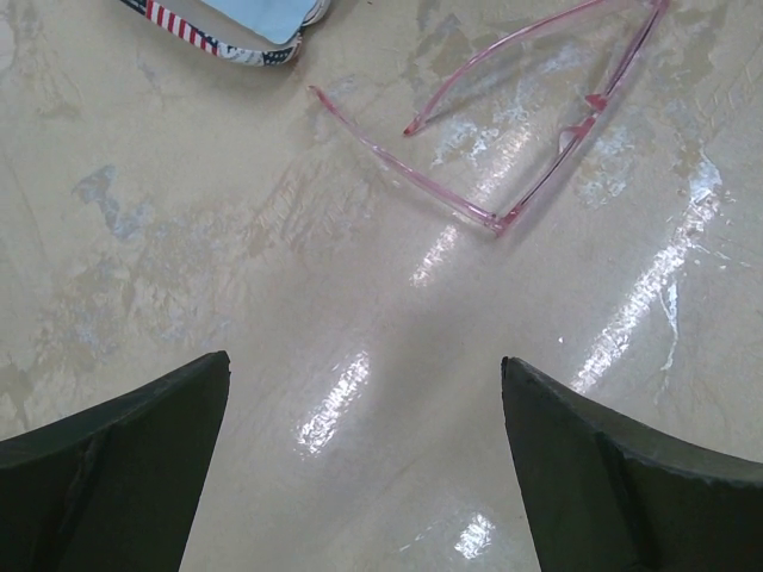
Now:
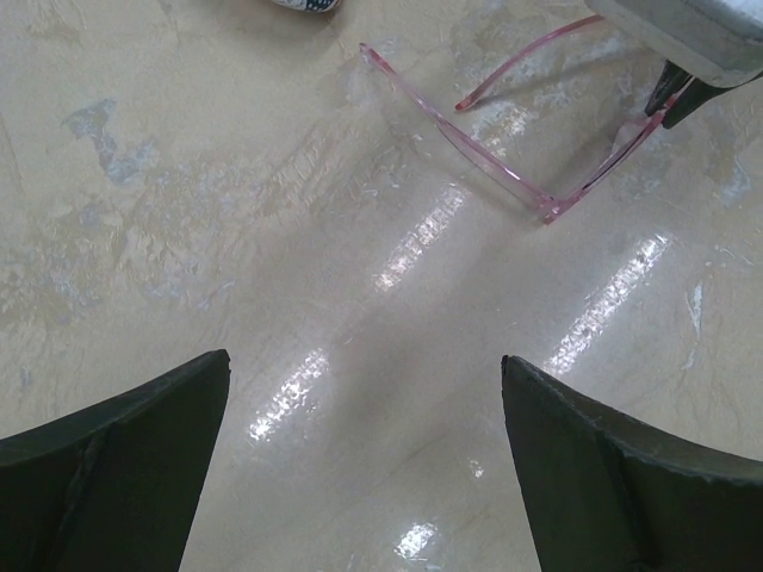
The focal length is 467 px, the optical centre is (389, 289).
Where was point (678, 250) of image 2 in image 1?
[650, 251]
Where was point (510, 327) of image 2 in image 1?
[487, 341]
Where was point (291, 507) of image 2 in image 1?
[297, 523]
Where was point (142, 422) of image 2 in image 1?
on the gripper
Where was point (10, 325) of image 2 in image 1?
[46, 375]
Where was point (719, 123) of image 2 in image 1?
[682, 118]
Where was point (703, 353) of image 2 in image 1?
[683, 352]
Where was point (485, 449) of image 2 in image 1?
[472, 461]
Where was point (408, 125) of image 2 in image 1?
[374, 157]
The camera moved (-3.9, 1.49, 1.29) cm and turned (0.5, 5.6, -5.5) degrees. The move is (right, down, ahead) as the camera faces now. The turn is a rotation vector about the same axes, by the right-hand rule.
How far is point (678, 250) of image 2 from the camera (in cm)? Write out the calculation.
Match in image 1: (650, 251)
Lens distortion: small
Without the rotation = (650, 251) rotated by (-0.5, -5.6, 5.5) degrees = (595, 279)
Shift in x = 595 - 678 = -83 px
Pixels from centre = 595 - 389 = 206 px
Depth = (focal length * move right - pixels from centre * move ahead) / shift = (467 * (-3.9) - 206 * 1.29) / (-83) = (-1821.3 - 265.74) / (-83) = -2087.04 / (-83) = 25.1 cm
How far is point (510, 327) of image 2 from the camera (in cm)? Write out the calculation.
Match in image 1: (487, 341)
Lens distortion: small
Without the rotation = (487, 341) rotated by (-0.5, -5.6, 5.5) degrees = (435, 351)
Shift in x = 435 - 510 = -75 px
Pixels from centre = 435 - 389 = 46 px
Depth = (focal length * move right - pixels from centre * move ahead) / shift = (467 * (-3.9) - 46 * 1.29) / (-75) = (-1821.3 - 59.34) / (-75) = -1880.64 / (-75) = 25.1 cm
